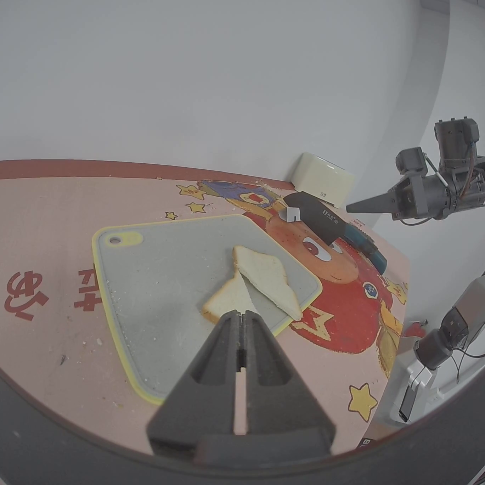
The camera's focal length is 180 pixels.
the bread @ column 264, row 270 max extent: 0.104 meters
